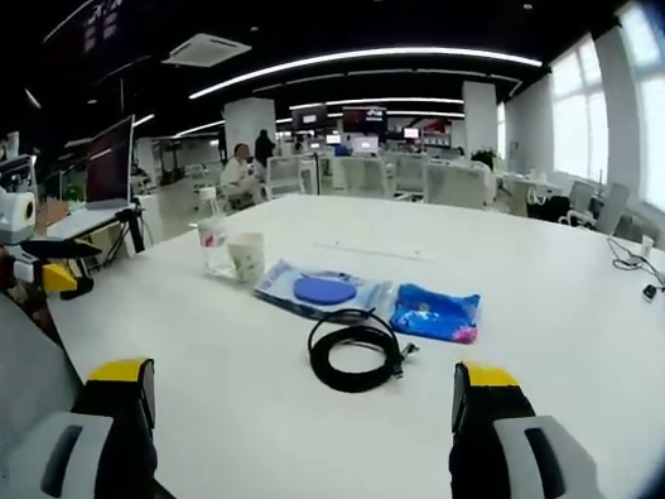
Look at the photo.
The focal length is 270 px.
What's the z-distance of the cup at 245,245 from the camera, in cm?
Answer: ~46.2 centimeters
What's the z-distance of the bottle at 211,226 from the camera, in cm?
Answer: ~49.8 centimeters
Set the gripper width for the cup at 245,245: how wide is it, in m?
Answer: ~0.056 meters
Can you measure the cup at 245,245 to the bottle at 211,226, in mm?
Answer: ~93 millimeters
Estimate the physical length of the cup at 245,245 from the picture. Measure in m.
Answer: ~0.101 meters
